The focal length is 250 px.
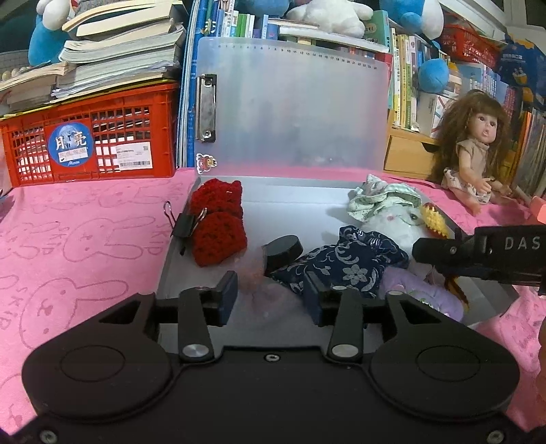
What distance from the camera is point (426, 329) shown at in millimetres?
62

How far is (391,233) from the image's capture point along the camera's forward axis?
216mm

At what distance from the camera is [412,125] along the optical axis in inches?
18.87

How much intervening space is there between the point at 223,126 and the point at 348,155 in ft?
0.707

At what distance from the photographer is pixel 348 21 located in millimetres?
354

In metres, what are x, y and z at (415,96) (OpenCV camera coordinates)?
(0.318, -0.265, 0.457)

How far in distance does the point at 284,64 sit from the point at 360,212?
0.827 feet

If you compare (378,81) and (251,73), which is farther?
(378,81)

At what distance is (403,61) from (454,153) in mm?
221

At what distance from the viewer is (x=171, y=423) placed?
0.035 meters

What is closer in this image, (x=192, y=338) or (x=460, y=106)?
(x=192, y=338)

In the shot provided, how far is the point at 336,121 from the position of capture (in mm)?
393

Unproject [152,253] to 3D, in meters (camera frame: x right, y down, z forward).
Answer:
(-0.113, 0.036, 0.220)

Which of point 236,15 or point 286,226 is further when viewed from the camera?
point 236,15

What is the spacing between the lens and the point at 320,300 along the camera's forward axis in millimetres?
100

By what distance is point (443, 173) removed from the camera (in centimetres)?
44.6

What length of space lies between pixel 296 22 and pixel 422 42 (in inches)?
12.02

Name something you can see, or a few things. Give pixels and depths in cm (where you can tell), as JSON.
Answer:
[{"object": "clear clipboard", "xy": [290, 109]}, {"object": "binder clip", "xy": [185, 225], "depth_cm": 20.3}, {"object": "navy floral pouch", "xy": [345, 266], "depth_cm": 17.9}, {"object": "grey tray", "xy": [307, 211], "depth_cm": 29.7}, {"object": "black round lid", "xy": [285, 249], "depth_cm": 20.2}]
